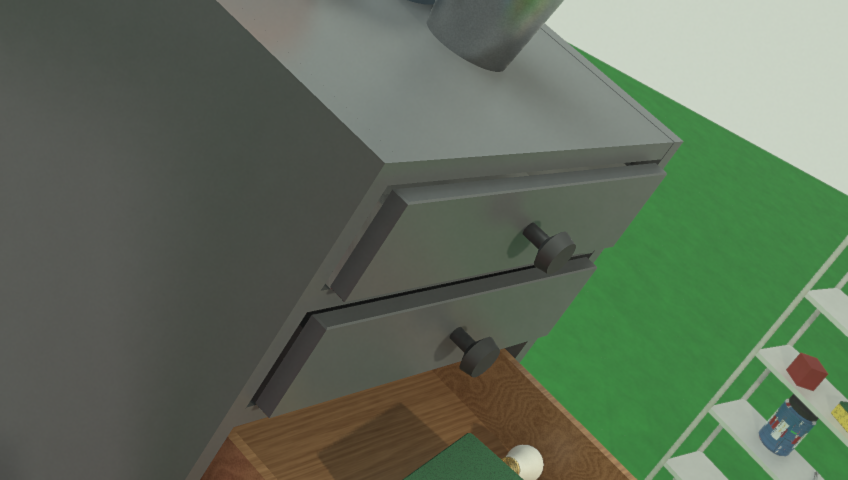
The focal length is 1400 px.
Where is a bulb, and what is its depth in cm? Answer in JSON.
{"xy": [525, 461], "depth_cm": 98.3}
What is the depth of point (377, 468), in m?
0.924
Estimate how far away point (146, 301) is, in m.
0.769
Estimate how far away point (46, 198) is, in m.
0.806
